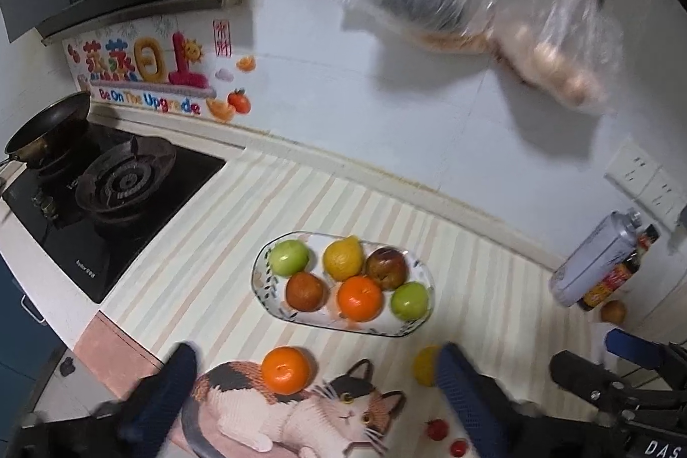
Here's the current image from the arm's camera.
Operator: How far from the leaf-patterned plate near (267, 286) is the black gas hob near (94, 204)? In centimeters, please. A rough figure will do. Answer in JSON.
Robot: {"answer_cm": 42}
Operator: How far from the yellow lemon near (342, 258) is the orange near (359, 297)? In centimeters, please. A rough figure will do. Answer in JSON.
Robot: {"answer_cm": 6}
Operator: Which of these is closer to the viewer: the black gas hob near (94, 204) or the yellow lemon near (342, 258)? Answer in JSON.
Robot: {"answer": "yellow lemon"}
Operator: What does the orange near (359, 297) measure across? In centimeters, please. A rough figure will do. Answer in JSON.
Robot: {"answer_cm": 6}
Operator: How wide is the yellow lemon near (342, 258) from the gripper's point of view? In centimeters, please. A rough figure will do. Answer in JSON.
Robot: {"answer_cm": 6}
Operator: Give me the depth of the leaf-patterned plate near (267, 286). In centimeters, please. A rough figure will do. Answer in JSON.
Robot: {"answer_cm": 46}
